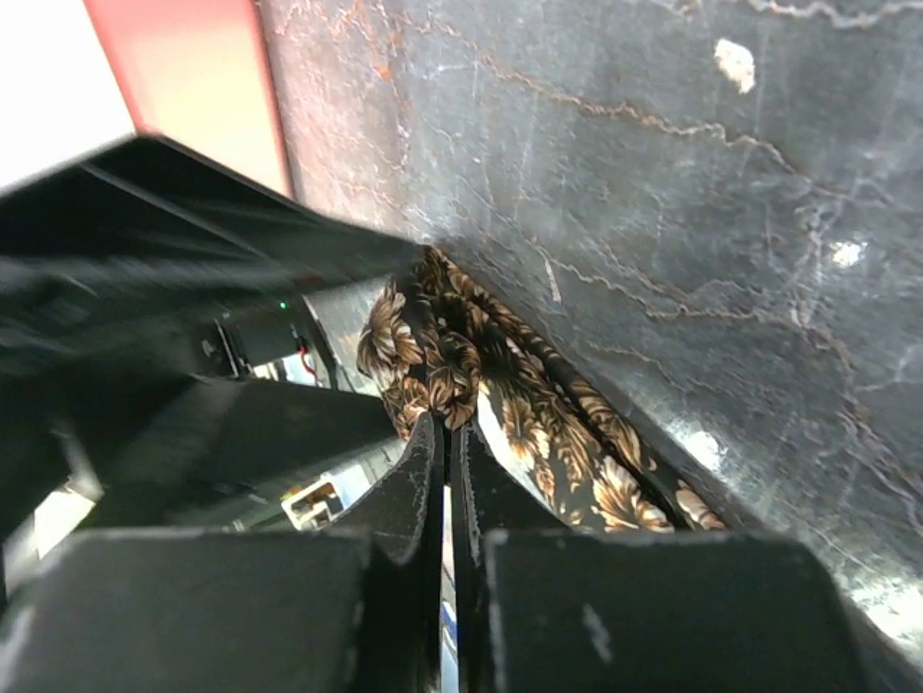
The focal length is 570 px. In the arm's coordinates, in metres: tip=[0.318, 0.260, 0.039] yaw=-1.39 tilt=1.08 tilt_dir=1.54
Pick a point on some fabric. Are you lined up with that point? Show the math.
Fabric: at (443, 350)
Spot straight below the gripper: (506, 403)
Offset right in the picture ≈ -0.014 m
Offset up in the picture ≈ 0.014 m
Picture right, in the arm's axes = (cos(yaw), sin(yaw)) = (cos(-1.39), sin(-1.39)) = (0.180, -0.984)
Picture up, in the arm's axes = (-sin(yaw), cos(yaw)) = (0.984, 0.180)
Move = offset right × picture right + offset up × picture up = -0.014 × (0.180, -0.984) + 0.014 × (0.984, 0.180) = (0.011, 0.016) m
Target = tip + move = (0.318, 0.260) + (0.011, 0.016) = (0.329, 0.276) m
Distance to move = √(0.011² + 0.016²) = 0.019 m
Lined up (within 0.02 m)? 0.019 < 0.02, so yes
